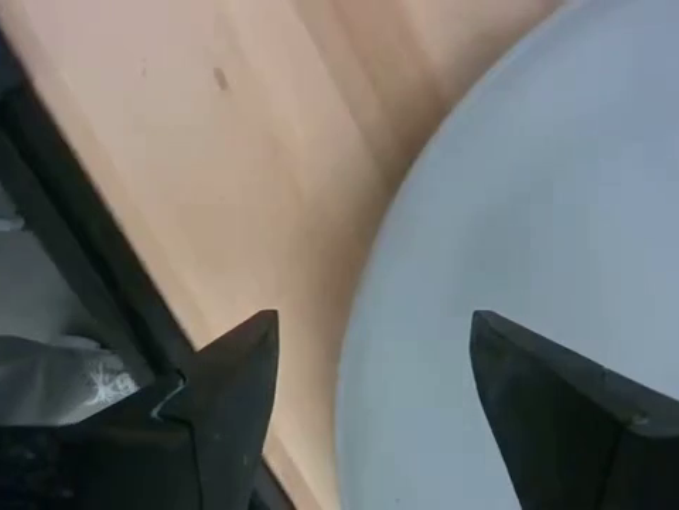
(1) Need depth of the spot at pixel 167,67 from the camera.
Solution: Around 11.7cm.
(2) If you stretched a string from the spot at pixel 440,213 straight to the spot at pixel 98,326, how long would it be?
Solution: That's roughly 10.0cm.
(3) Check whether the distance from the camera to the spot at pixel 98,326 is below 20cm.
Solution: Yes
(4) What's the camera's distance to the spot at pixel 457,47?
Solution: Somewhere near 12.4cm.
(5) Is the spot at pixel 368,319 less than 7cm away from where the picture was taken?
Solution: No
